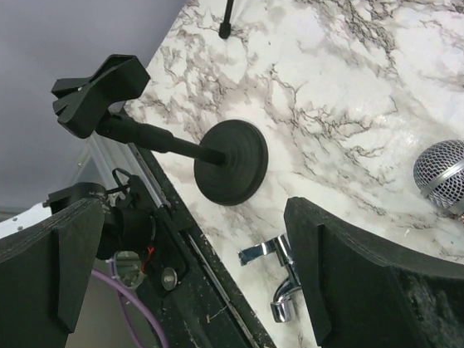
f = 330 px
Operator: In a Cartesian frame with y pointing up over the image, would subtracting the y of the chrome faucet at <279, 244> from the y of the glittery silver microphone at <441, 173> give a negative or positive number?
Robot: positive
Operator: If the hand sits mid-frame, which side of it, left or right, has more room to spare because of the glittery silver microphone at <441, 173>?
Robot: left
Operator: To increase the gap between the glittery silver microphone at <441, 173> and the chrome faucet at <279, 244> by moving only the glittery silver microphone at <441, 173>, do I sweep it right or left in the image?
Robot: right
